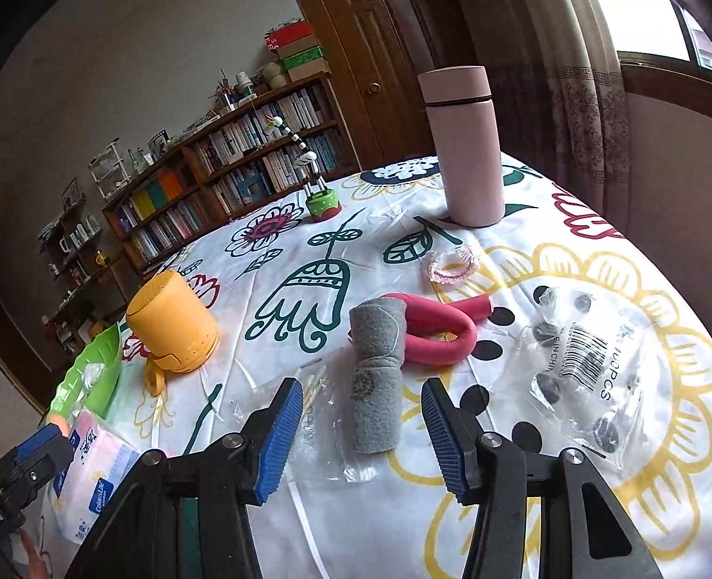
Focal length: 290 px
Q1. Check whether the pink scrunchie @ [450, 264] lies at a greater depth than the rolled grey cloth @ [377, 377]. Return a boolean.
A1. True

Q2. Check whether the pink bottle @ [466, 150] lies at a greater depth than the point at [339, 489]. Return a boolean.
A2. True

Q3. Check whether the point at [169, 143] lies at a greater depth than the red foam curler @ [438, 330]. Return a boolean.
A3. True

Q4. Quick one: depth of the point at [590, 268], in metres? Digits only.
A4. 0.178

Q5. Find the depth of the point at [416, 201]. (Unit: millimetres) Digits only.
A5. 353

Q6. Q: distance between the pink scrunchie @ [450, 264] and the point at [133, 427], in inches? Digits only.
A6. 13.4

